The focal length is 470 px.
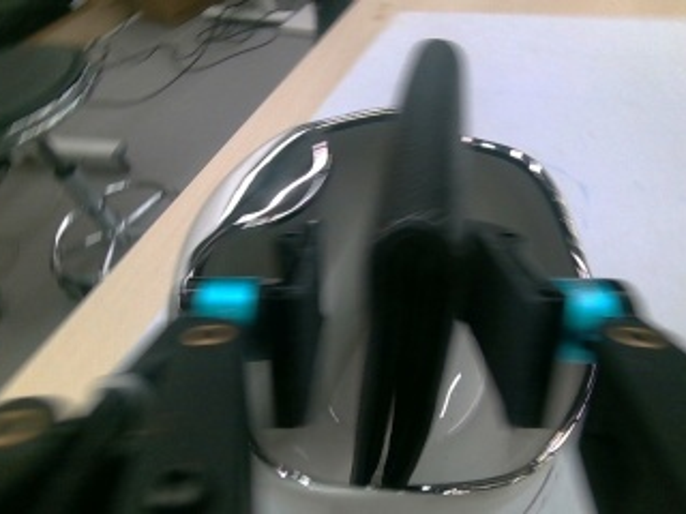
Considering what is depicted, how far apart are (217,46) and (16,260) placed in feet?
3.76

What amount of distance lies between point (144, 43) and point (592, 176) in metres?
2.26

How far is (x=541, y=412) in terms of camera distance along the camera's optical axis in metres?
0.08

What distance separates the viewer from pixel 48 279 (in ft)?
4.03

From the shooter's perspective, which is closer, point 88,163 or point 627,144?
point 627,144

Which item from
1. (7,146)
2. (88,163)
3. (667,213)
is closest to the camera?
(667,213)

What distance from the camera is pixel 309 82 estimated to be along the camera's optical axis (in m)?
0.42

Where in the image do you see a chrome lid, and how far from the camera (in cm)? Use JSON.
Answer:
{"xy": [269, 193], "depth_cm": 13.0}

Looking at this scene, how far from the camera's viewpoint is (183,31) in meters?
2.08

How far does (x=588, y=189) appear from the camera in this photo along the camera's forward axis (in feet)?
0.85

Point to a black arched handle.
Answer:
(429, 129)

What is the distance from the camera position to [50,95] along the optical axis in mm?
767

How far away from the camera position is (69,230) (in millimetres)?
1236

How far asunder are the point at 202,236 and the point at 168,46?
2.21 meters

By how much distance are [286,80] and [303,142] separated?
323mm

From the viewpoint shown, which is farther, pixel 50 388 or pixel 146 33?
pixel 146 33

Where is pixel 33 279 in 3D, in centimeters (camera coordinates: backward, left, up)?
(-124.0, 81.7, -6.0)

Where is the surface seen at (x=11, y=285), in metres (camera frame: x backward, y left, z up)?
(-1.240, 0.873, -0.076)

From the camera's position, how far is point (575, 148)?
0.928 ft
